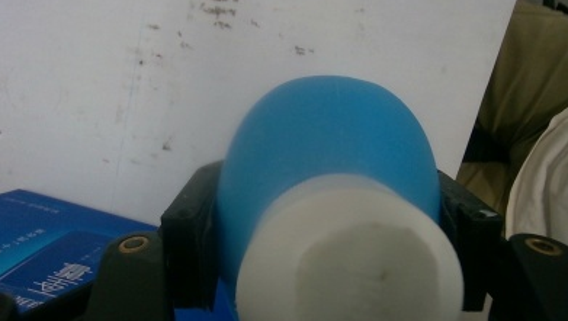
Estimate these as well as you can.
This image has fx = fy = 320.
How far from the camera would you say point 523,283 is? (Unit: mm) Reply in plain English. Seen from the camera, point 523,283 lies at a depth of 63 millimeters.
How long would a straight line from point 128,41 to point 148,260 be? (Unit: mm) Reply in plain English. Measured point to point, point 128,41 and point 148,260 are 261 millimeters apart.
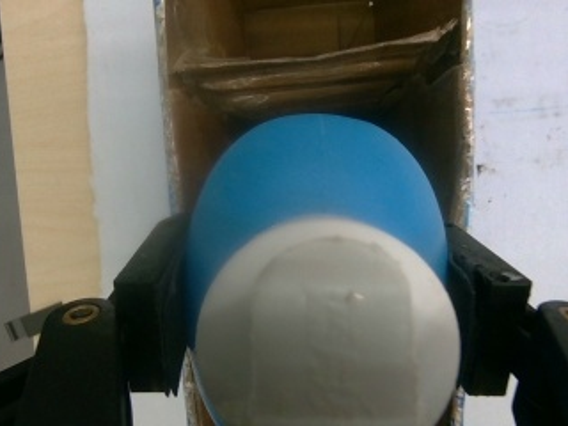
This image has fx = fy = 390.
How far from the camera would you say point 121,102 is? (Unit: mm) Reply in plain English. Seen from the camera, point 121,102 lies at a depth of 312 millimeters.
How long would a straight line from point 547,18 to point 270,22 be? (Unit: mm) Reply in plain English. Measured point to point, point 547,18 and point 270,22 are 198 millimeters apart.
